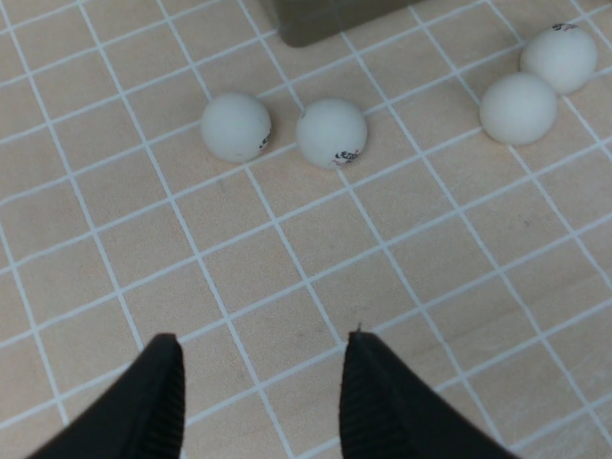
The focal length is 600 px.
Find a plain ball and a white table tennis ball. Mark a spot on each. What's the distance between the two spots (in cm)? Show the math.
Plain ball: at (519, 99), depth ≈ 32.8 cm
White table tennis ball: at (235, 118), depth ≈ 32.9 cm
Gap across the image ≈ 15.3 cm
Depth gap = 32.9 - 32.8 = 0.1 cm
Total distance = √(gap across the image² + depth gap²) = √(15.3² + 0.1²) = 15.3 cm
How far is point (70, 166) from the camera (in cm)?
36.2
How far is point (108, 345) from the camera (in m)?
0.322
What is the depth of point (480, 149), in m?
0.357
